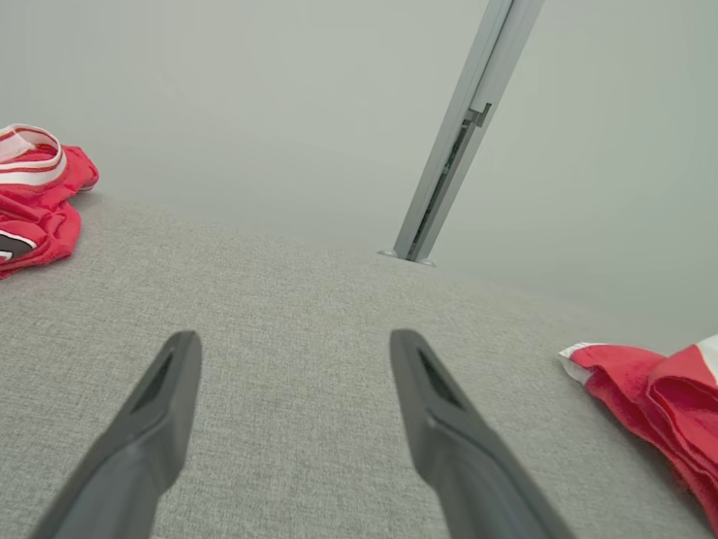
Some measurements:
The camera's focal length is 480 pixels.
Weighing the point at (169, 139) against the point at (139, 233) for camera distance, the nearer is the point at (139, 233).
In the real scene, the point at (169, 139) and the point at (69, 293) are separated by 533 millimetres, point to point.
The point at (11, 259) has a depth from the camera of 264 millimetres.
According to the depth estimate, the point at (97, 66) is 684 millimetres from the camera.
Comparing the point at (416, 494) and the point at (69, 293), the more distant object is the point at (69, 293).
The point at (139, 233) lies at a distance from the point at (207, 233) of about 59 millimetres.
